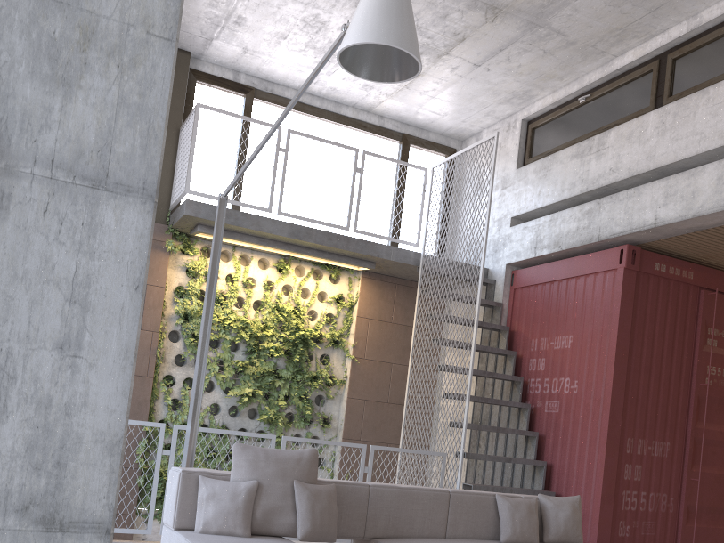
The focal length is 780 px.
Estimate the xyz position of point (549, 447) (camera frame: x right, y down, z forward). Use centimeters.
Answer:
(196, 182, 793)

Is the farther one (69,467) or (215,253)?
(215,253)

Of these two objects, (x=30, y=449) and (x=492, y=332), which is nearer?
(x=30, y=449)

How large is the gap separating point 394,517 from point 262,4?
17.4 ft

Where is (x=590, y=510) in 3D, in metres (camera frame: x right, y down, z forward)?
(2.19, 2.27, 7.16)

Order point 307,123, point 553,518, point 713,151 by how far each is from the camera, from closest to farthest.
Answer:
point 553,518
point 713,151
point 307,123

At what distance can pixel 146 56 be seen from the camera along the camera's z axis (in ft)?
5.94

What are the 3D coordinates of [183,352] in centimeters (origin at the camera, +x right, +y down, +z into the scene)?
(-203, 92, 888)

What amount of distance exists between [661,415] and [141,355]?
5.49m

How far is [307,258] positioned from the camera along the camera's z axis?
9.30m

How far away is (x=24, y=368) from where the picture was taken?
1.61m

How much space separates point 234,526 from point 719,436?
5539mm

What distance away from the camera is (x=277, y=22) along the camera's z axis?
8.39m

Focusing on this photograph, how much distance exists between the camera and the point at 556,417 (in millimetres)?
7944

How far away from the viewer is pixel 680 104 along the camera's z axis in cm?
714

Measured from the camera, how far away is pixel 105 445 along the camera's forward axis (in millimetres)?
1651

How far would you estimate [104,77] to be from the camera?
1767 millimetres

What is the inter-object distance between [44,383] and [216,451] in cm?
755

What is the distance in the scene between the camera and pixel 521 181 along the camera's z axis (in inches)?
365

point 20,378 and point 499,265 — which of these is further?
point 499,265

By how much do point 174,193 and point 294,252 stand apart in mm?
1437

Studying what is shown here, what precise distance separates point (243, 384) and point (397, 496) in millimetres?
4265

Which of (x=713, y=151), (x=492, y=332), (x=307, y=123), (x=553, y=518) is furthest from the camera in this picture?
(x=307, y=123)
